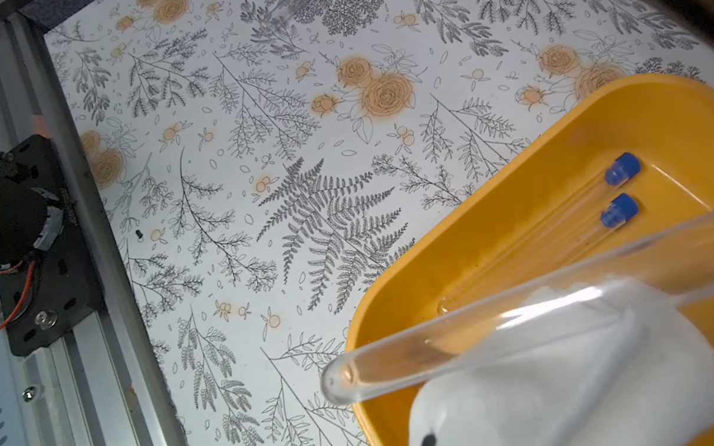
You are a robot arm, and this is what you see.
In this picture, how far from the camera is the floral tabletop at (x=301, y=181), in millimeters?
~336 mm

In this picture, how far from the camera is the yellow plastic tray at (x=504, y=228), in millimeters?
~240 mm

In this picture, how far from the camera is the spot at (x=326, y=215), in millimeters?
~316 mm

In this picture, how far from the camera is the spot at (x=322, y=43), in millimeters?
~385 mm

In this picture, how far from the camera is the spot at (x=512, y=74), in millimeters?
~301 mm

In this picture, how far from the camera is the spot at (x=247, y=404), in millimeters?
~285 mm

